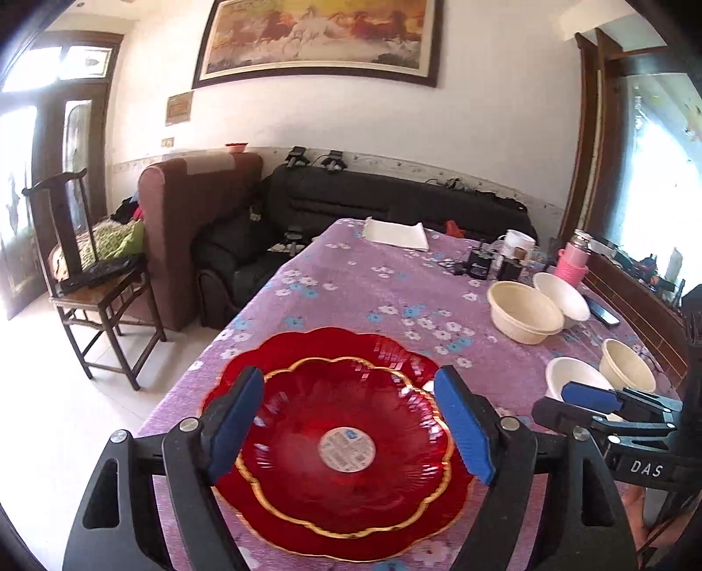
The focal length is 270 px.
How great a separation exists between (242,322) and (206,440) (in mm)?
265

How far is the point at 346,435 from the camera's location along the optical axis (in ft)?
0.667

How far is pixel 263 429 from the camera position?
0.179 m

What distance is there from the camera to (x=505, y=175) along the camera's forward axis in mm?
1569

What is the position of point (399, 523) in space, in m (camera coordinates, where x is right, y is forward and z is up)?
(0.030, 0.118, -0.138)

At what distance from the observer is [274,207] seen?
5.244 feet

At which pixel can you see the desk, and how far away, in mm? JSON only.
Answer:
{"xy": [395, 281], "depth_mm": 483}

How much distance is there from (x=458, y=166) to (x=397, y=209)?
596mm

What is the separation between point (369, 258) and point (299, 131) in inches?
61.51

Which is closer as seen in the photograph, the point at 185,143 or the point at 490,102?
the point at 490,102

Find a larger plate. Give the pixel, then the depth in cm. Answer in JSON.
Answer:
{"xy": [351, 347], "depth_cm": 25.5}

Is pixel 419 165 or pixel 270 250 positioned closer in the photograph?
pixel 270 250

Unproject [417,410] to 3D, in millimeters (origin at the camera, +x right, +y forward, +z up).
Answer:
(59, 212, -99)

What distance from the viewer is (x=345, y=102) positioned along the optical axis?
4.916 feet

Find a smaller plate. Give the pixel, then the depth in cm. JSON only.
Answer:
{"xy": [333, 444], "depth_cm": 19.3}

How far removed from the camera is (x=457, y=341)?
0.347 meters

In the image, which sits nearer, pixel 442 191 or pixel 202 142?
pixel 442 191

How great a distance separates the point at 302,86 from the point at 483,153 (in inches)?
53.56

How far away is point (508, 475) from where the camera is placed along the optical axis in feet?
0.155

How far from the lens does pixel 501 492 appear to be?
1.68 inches
